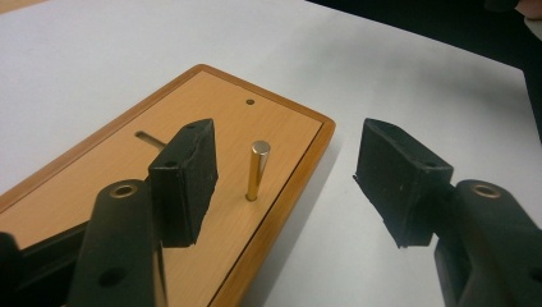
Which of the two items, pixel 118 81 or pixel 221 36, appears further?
pixel 221 36

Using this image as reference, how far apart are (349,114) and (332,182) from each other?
0.276ft

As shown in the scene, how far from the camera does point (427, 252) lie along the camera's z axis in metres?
0.173

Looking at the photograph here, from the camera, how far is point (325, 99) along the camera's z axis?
267 millimetres

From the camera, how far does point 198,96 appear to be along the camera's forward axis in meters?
0.215

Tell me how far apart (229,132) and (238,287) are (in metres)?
0.102

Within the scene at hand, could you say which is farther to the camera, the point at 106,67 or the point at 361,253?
the point at 106,67

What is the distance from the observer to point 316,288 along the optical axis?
5.89 inches

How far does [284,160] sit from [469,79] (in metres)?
0.290

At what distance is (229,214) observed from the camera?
0.153 meters

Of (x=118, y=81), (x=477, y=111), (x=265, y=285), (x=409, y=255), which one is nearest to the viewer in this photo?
(x=265, y=285)

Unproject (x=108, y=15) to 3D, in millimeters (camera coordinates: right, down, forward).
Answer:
(-189, -160, 319)

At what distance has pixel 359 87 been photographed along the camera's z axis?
11.35 inches

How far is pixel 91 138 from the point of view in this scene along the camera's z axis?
177mm

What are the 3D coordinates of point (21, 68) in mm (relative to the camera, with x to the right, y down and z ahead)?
(-214, -73, 236)

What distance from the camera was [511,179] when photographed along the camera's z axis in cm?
22.7

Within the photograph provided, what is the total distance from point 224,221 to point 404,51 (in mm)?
332

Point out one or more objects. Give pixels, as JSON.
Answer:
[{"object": "brass pin", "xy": [257, 170]}]
